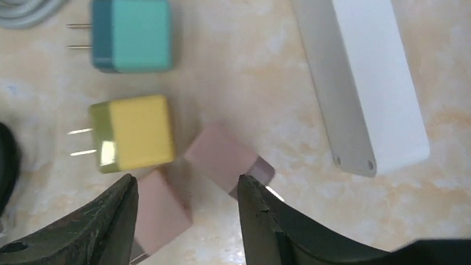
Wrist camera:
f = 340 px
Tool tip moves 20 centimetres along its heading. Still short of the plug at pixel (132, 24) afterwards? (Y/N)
N.
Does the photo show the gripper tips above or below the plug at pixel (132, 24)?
The gripper tips appear below the plug at pixel (132, 24) in the photo.
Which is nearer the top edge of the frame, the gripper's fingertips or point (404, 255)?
The gripper's fingertips are nearer the top of the frame than point (404, 255).
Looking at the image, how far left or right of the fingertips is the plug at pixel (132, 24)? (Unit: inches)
1.3 inches to the left or so.
